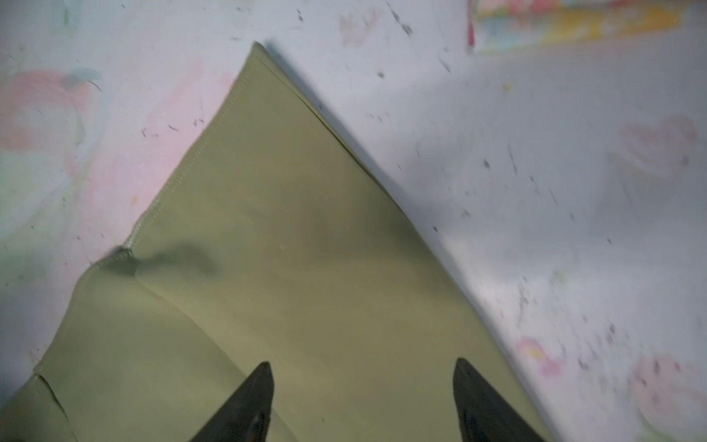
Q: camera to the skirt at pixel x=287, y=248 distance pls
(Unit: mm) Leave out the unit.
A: 184
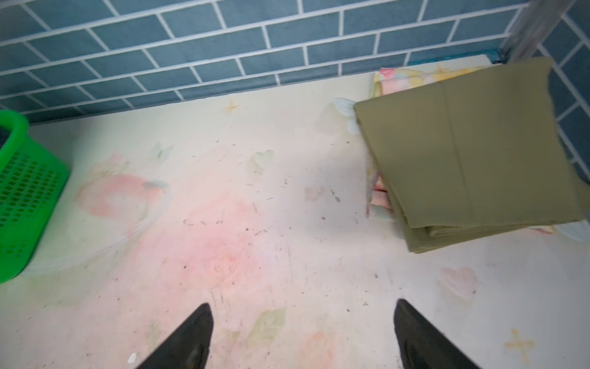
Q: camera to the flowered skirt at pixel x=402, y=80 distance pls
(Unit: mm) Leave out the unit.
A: 307
